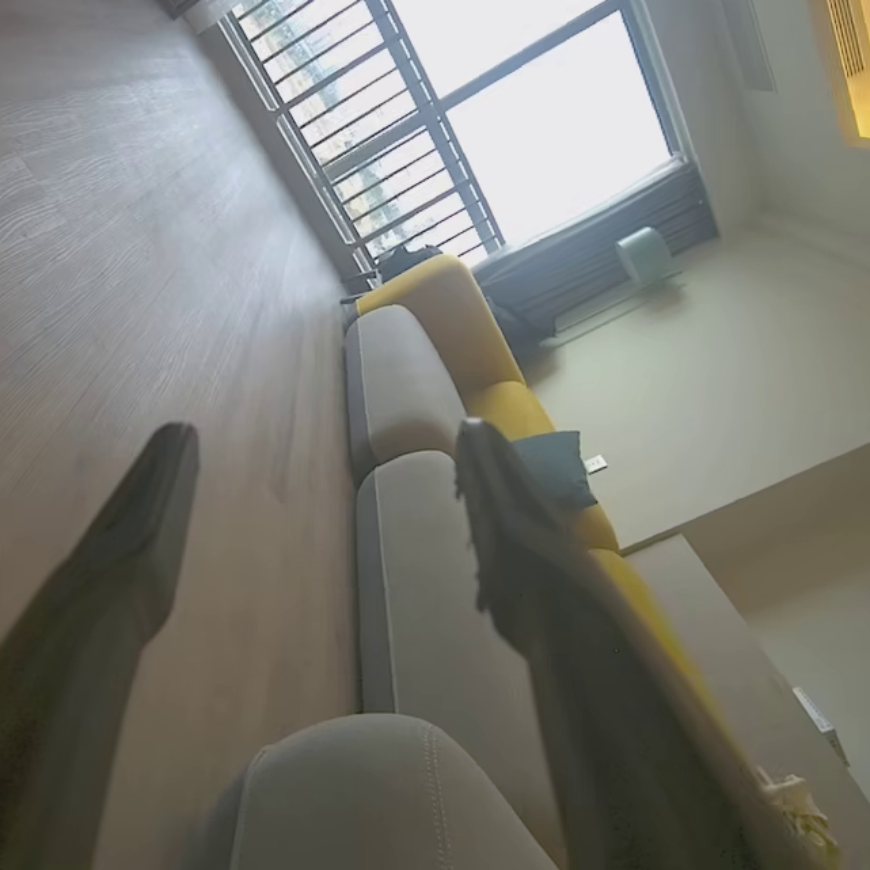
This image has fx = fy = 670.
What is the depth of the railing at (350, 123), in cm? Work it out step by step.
Actual size ≈ 84.2 cm
Edges: (296, 151), (429, 83)
Apparent size = sqrt((429 - 296)^2 + (151 - 83)^2) = 149 px
Depth = focal length * actual size / apparent size = 670 * 84.2 / 149 = 378.6 cm
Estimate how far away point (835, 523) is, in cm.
247.9
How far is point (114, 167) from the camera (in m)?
1.569
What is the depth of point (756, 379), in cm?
290.1
